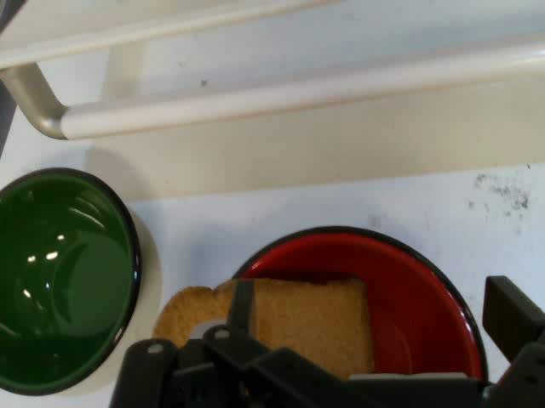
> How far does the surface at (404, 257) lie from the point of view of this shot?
Roughly 28.8 centimeters.
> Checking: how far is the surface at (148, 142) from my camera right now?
Roughly 42.6 centimeters.
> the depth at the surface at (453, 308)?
Roughly 27.8 centimeters.
